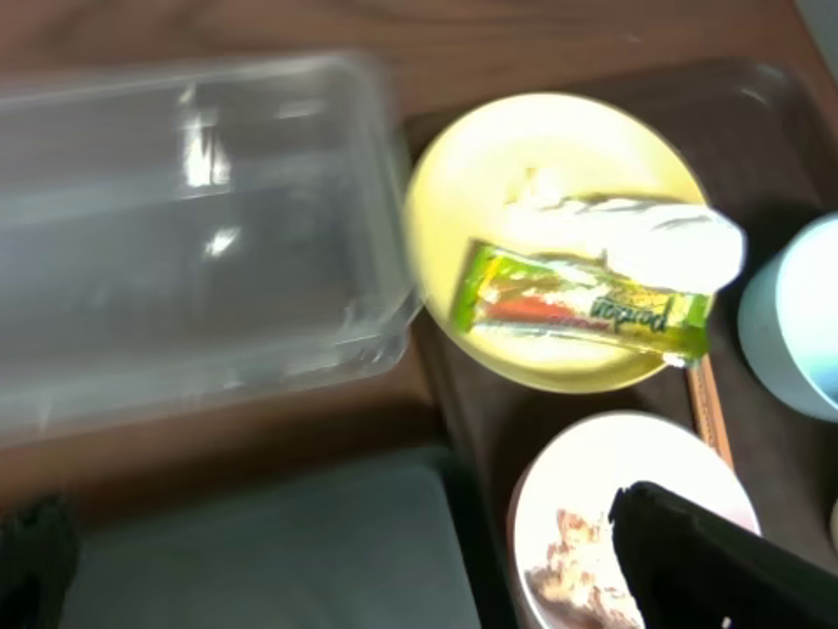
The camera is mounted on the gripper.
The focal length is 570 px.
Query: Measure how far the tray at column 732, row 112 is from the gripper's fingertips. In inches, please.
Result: 16.7 in
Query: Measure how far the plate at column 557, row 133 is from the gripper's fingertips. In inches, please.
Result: 13.0 in
